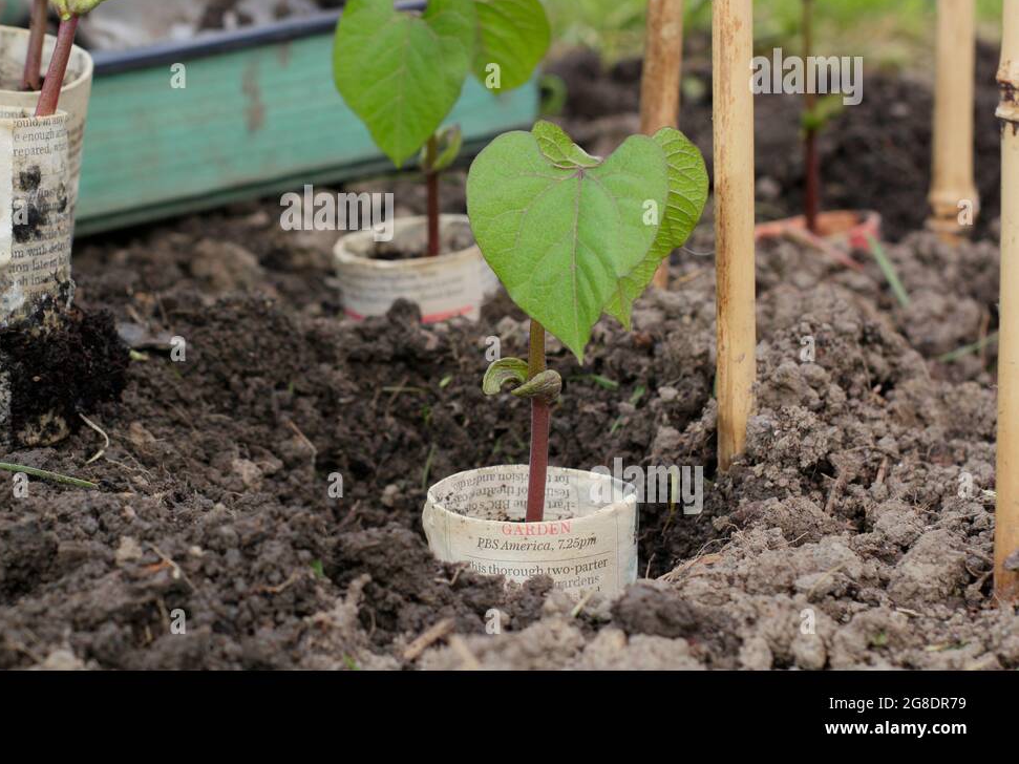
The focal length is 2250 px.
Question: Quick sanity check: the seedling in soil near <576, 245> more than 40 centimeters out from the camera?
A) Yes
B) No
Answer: A) Yes

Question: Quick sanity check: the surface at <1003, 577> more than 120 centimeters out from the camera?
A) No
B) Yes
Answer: A) No

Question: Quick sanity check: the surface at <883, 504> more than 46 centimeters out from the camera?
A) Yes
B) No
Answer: A) Yes

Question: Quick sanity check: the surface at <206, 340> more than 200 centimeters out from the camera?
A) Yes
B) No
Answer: B) No

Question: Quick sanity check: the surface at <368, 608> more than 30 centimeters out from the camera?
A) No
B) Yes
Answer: B) Yes

